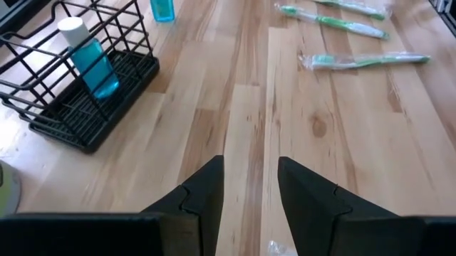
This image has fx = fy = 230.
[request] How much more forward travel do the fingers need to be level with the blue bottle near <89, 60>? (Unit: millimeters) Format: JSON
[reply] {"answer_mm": 147}
